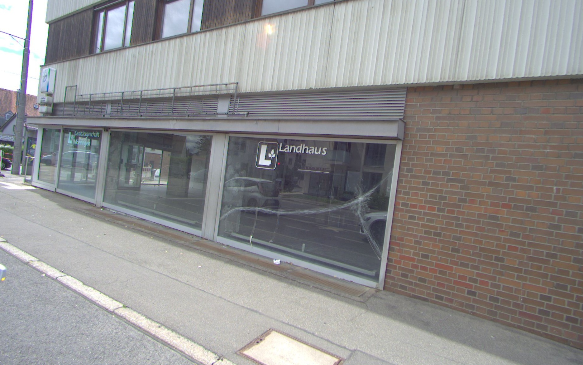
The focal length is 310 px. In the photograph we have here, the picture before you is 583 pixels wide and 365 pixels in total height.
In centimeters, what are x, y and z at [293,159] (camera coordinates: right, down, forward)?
(12, -136, 1930)

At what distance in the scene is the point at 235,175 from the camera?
6.85 m

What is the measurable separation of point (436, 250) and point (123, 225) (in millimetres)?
6751

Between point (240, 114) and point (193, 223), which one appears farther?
point (193, 223)

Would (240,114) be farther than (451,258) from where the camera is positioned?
Yes

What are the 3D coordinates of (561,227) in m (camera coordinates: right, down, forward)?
(3.18, 0.51, 3.57)

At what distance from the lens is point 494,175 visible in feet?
13.1

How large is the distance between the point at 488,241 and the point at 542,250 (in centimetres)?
55

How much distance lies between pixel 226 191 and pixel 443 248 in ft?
14.3

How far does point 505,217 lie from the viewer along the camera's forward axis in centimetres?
386

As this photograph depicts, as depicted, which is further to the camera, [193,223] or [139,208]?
[139,208]

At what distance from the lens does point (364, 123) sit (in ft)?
15.1

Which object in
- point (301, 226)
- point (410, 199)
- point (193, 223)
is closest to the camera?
point (410, 199)

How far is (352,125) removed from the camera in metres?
4.70

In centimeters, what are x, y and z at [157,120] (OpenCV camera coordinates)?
(-320, -141, 742)

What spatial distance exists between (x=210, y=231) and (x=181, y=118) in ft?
8.89

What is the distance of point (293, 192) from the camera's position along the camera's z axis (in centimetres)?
1922

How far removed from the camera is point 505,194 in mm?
3898

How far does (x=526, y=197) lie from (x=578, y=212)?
1.68ft

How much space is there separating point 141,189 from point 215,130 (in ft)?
36.4

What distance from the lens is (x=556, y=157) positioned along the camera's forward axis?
3647 millimetres

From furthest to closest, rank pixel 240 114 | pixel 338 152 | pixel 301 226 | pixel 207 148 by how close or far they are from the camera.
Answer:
pixel 207 148, pixel 338 152, pixel 301 226, pixel 240 114

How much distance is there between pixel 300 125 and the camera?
521 cm
